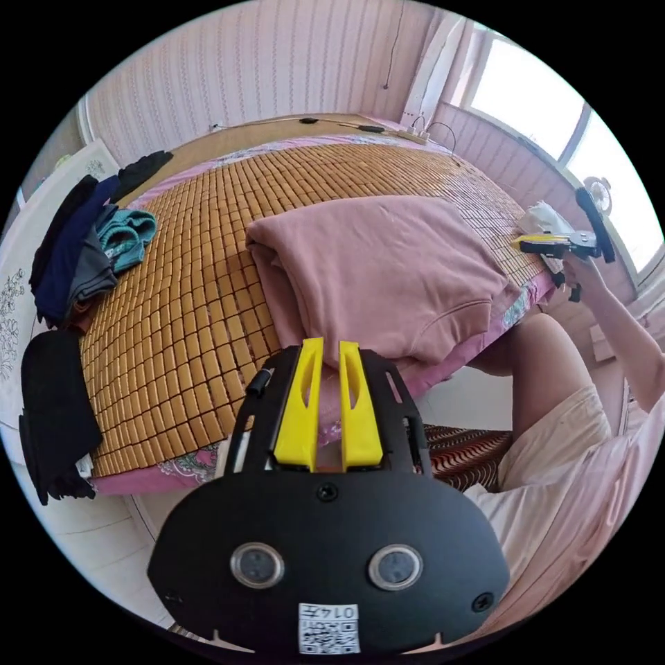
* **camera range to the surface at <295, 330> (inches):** 11.2
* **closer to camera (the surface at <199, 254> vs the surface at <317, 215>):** surface at <317, 215>
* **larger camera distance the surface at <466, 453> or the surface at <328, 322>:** surface at <466, 453>
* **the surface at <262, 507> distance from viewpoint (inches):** 1.6
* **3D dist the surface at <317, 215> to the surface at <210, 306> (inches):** 9.6
